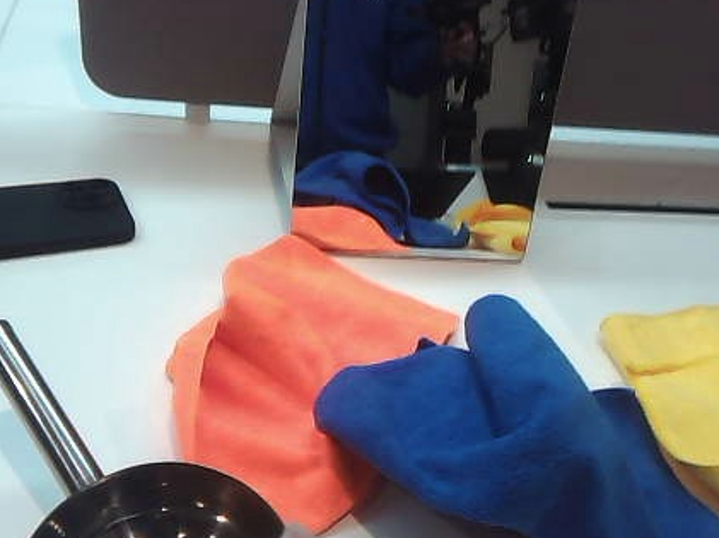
camera-to-point (82, 134) minus camera-to-point (330, 436) (centimeters)?
Answer:
roughly 27.4 cm
What's the distance to point (439, 327) from the camera position (centimeters)?
Answer:
roughly 54.8 cm
depth of point (487, 214)
Report lengths in centimeters.
Answer:
roughly 62.3 cm
